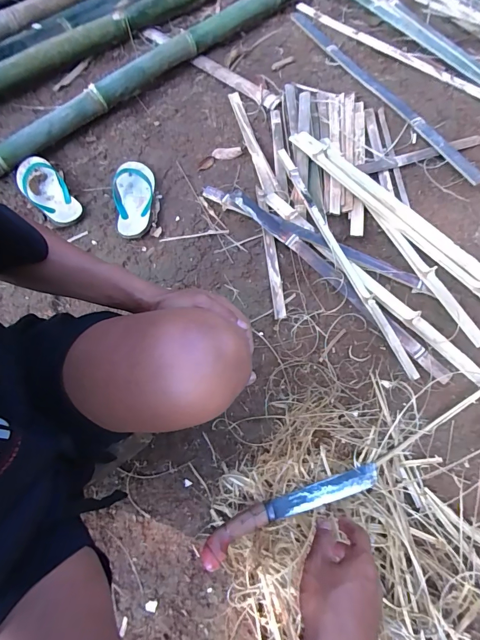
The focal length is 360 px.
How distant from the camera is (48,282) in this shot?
423 millimetres

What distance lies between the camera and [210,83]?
3.660ft

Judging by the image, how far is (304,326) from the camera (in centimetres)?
79.4

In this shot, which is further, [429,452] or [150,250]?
[150,250]

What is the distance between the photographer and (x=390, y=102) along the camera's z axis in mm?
1039

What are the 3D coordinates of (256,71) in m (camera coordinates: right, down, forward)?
(0.051, -0.781, 1.134)

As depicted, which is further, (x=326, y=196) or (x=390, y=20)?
(x=390, y=20)

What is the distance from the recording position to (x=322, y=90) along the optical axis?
1089 mm

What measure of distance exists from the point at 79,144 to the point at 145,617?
3.699ft

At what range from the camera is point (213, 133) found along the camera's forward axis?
3.450ft

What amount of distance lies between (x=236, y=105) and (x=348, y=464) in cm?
100.5

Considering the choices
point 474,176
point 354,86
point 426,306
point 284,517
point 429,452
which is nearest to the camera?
point 284,517

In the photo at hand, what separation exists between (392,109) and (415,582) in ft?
3.716

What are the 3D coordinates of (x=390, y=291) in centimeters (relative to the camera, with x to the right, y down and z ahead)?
(34.6, -6.5, 83.0)

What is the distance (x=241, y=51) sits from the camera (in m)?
1.166

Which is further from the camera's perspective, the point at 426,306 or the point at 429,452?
the point at 426,306

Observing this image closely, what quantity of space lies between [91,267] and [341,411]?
0.531 m

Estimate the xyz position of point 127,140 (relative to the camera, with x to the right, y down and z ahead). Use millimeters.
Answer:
(-320, -513, 1028)

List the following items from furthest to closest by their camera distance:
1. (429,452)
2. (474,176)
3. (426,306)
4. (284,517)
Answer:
1. (474,176)
2. (426,306)
3. (429,452)
4. (284,517)

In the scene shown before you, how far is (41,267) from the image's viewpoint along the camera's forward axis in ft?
1.332

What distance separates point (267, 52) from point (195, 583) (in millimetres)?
1435

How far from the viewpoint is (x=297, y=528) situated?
2.058ft

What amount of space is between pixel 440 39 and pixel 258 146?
713 mm
